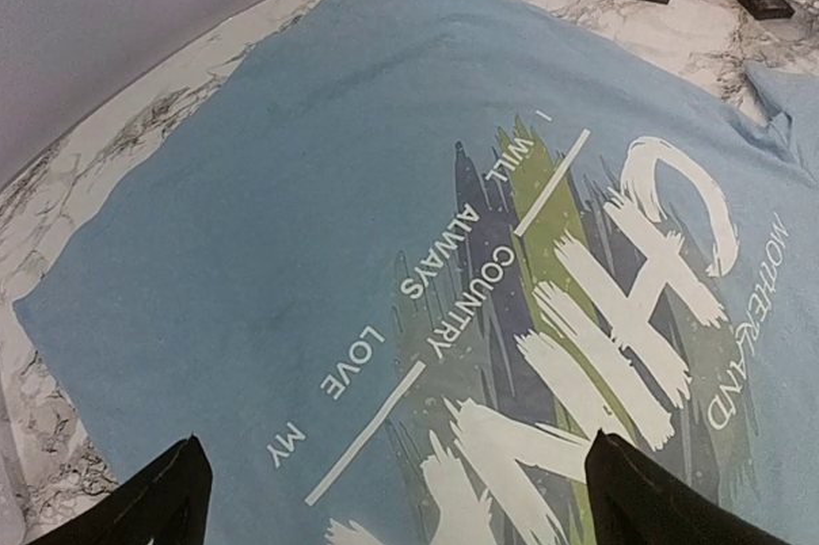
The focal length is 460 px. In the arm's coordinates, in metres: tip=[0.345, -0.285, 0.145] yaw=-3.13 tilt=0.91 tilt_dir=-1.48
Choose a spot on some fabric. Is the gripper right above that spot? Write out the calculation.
Fabric: pixel (453, 240)
Where the gripper would land: (428, 460)
Error right in the image ≈ 0.019 m
Error up in the image ≈ 0.122 m
Image right, in the arm's axes = (cos(yaw), sin(yaw)) = (cos(-3.13), sin(-3.13)) = (-1.000, -0.012)
Image up, in the arm's axes = (-sin(yaw), cos(yaw)) = (0.012, -1.000)
Move = error right × image right + error up × image up = 0.019 × (-1.000, -0.012) + 0.122 × (0.012, -1.000) = (-0.018, -0.122) m
New position = tip + move = (0.345, -0.285) + (-0.018, -0.122) = (0.327, -0.407) m
Length of the move = √((-0.018)² + (-0.122)²) = 0.123 m
Lined up (within 0.02 m)? 0.123 ≥ 0.02, so no
